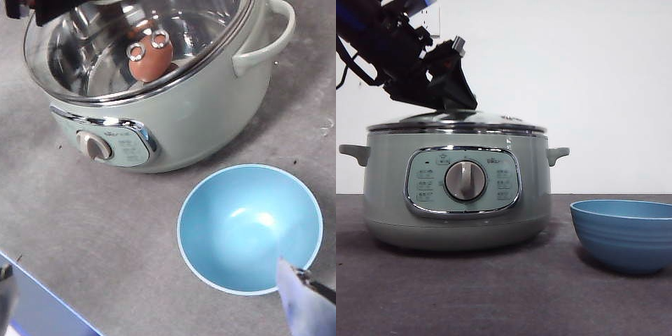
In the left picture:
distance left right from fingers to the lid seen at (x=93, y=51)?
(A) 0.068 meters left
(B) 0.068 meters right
A
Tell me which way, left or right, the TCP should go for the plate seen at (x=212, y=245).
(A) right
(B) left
A
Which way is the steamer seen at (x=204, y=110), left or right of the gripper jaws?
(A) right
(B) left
A
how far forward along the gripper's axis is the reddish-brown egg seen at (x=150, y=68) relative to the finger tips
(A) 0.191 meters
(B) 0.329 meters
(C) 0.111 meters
B
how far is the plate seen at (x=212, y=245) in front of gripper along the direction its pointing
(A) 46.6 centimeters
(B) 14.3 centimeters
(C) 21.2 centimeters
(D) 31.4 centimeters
C
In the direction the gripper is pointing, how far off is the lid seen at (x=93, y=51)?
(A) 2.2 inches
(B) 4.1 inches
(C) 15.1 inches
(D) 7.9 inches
C
